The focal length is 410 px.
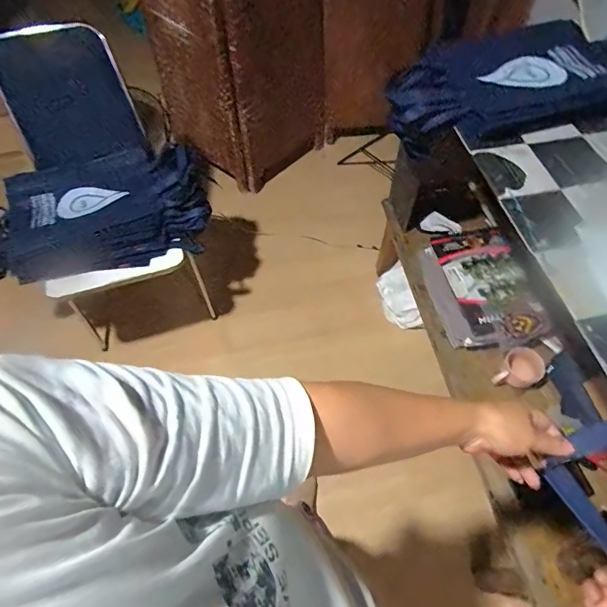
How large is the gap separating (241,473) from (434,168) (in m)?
1.28

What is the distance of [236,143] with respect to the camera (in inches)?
70.80

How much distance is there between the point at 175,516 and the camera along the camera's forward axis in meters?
0.22

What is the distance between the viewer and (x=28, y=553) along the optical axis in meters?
0.15

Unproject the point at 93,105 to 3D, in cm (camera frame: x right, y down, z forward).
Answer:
(-57.8, -54.5, 112.7)

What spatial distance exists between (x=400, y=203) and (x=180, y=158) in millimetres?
710

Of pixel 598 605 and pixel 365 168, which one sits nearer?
pixel 598 605

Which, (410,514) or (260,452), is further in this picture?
(410,514)

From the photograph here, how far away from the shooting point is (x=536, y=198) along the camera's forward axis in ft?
2.64

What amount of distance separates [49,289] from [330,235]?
45.00 inches

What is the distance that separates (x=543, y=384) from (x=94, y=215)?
52.78 inches

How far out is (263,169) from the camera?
6.574 feet

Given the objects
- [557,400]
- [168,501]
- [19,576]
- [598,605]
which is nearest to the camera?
[19,576]

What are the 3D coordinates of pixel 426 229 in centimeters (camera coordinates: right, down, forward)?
(41.2, -24.7, 137.0)

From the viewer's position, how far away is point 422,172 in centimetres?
131.0

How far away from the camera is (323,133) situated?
216.2 centimetres

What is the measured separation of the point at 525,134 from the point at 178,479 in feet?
3.37

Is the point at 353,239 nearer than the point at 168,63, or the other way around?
the point at 168,63

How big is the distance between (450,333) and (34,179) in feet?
4.26

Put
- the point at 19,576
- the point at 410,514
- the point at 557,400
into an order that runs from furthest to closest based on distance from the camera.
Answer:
the point at 410,514 > the point at 557,400 > the point at 19,576

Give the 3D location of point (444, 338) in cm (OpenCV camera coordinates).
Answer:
(39.9, 10.0, 116.1)

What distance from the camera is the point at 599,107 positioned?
0.93 metres

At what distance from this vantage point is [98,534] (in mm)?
170
